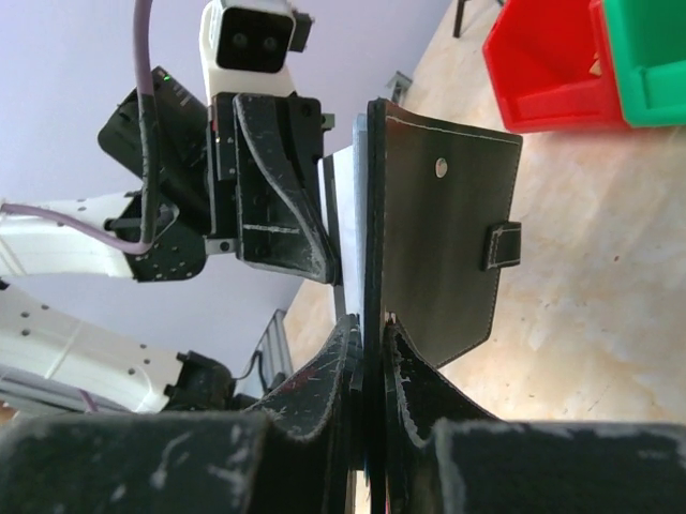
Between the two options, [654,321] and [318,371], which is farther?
[654,321]

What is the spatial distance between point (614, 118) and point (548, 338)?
0.131 meters

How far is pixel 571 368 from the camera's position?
241 millimetres

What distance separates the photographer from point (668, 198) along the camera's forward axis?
22.8 centimetres

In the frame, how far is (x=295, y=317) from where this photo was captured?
771 millimetres

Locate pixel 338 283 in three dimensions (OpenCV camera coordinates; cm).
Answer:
(-0.2, 1.3, 23.2)

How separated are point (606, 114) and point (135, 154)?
315 millimetres

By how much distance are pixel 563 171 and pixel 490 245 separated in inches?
5.99

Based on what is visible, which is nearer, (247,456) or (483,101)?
(247,456)

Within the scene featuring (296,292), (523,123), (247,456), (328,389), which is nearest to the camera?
(247,456)

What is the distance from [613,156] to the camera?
0.276m

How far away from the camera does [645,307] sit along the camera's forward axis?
0.215 meters

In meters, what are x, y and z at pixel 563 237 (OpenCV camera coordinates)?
(0.143, -0.013, 0.287)

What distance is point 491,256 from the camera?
20.6cm

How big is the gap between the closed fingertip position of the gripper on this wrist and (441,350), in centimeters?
5.4

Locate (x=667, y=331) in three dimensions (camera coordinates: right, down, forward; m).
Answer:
(0.151, 0.035, 0.201)

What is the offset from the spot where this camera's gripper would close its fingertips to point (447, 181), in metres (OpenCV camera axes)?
(0.028, -0.049, 0.017)

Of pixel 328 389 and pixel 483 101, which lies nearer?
pixel 328 389

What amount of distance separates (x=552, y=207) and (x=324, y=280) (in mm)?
179

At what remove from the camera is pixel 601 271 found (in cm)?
24.9

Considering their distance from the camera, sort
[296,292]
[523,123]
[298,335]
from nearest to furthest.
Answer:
[523,123], [298,335], [296,292]

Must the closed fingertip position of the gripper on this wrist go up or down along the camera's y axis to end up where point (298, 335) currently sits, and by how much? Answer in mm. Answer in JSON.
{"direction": "down", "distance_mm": 98}

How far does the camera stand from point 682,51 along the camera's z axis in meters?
0.220

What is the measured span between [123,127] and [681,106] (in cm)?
33.8

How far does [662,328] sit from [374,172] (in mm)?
179

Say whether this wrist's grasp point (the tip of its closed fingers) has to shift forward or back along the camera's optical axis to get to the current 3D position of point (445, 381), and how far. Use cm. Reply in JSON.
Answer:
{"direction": "back", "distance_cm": 6.0}

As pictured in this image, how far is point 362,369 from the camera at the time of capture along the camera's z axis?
104 millimetres
